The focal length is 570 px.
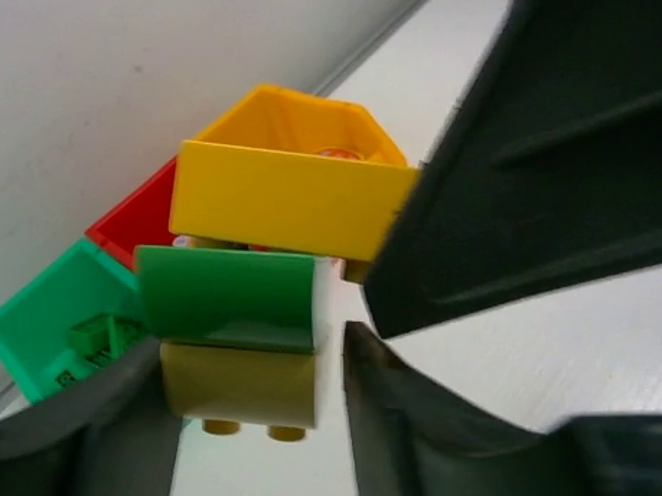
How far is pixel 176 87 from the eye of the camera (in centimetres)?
60.8

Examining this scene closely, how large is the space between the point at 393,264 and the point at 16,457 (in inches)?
2.59

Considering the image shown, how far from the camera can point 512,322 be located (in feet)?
1.35

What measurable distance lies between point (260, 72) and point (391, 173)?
61.4 centimetres

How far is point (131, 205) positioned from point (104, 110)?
0.12 meters

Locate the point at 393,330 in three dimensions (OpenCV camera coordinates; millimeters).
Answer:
(11, 15, 104)

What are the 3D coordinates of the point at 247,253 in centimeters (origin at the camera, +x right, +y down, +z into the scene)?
(-1.6, 0.1, 10.4)

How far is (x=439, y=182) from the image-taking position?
97 millimetres

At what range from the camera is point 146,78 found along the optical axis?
1.901 feet

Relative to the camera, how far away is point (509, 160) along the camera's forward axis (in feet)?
0.30

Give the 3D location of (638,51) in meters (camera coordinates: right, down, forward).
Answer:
(0.043, -0.028, 0.083)

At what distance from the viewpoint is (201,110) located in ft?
2.10

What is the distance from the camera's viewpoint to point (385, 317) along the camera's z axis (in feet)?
0.34

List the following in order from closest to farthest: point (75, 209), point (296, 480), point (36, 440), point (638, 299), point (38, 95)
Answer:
1. point (36, 440)
2. point (296, 480)
3. point (638, 299)
4. point (38, 95)
5. point (75, 209)

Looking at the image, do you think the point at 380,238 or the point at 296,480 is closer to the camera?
the point at 380,238

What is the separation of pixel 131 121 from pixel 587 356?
1.555ft

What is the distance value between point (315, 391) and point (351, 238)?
0.102ft

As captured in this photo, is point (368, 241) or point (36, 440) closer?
point (36, 440)

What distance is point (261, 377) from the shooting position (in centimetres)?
11.0

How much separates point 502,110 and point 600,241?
26mm

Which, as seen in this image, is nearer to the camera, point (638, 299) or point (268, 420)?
point (268, 420)

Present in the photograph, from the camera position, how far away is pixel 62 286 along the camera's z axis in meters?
0.48

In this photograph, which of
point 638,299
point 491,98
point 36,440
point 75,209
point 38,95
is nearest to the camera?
point 36,440
